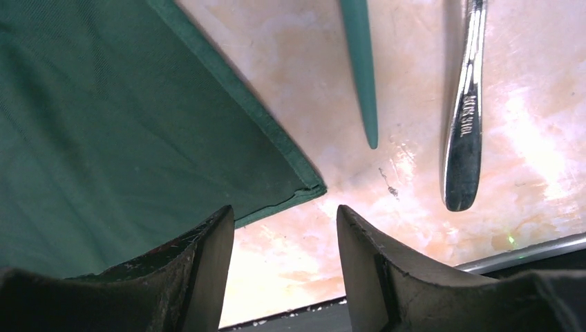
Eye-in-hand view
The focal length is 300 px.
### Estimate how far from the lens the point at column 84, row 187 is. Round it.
0.18m

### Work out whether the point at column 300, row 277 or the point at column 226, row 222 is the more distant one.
The point at column 300, row 277

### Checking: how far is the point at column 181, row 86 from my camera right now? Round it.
0.13m

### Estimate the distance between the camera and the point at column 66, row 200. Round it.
0.19m

